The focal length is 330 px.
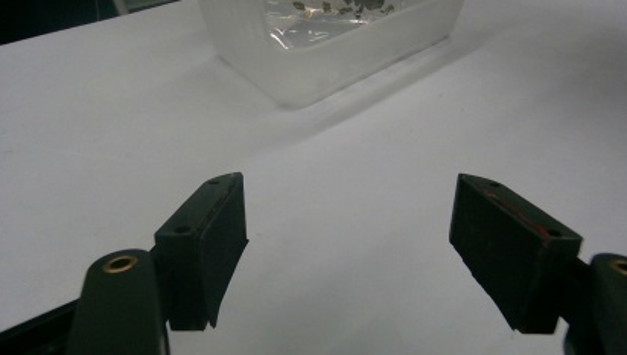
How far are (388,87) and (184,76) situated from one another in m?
0.177

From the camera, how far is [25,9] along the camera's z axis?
1.254 meters

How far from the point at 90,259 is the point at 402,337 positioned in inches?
6.44

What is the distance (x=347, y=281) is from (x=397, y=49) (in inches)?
8.36

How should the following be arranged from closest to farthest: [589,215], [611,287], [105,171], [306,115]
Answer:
[611,287], [589,215], [105,171], [306,115]

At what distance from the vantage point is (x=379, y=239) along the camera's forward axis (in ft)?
0.595

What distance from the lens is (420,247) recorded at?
178mm

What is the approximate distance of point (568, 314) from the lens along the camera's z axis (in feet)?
0.219

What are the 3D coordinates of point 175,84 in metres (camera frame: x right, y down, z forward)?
(-0.118, -0.080, 0.283)

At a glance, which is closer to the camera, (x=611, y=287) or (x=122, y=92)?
(x=611, y=287)

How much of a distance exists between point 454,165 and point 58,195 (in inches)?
9.93

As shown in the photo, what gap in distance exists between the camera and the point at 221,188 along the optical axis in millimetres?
90

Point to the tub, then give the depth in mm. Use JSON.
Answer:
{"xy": [337, 55], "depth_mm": 240}

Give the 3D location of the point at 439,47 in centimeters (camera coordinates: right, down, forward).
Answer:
(12.4, -12.7, 32.2)

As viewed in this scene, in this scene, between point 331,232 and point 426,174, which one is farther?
point 426,174

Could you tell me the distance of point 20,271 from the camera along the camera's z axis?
0.171m

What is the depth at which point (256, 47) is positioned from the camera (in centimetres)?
23.1

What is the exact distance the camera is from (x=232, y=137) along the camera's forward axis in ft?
0.778
